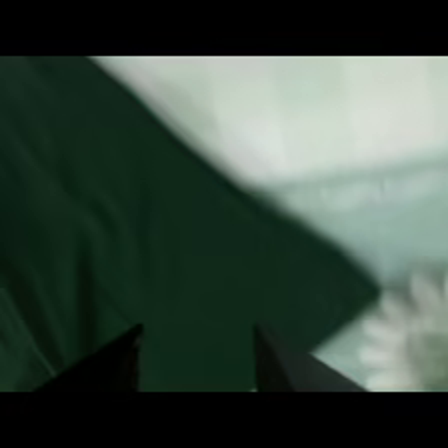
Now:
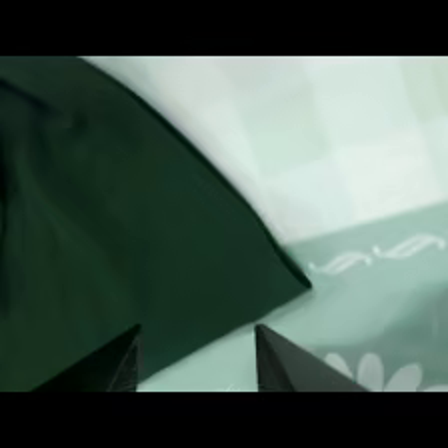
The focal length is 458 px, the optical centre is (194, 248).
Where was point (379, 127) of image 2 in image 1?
out of view
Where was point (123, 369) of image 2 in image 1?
on the gripper
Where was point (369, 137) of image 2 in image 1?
out of view
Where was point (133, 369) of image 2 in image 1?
on the gripper
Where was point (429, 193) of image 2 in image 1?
out of view
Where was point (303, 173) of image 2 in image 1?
out of view
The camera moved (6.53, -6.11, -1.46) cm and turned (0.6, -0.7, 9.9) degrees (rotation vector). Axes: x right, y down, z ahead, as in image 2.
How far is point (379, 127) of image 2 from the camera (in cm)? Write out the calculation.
Match in image 1: out of view, so can't triangulate
Depth: about 23.7 cm
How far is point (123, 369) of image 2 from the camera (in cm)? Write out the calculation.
Match in image 1: it moves with the camera, so can't triangulate
Depth: about 16.1 cm
